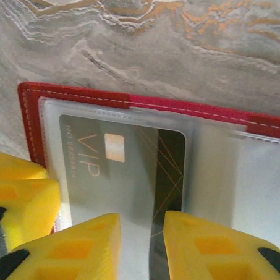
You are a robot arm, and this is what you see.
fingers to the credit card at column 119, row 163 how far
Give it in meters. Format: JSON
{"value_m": 0.025}
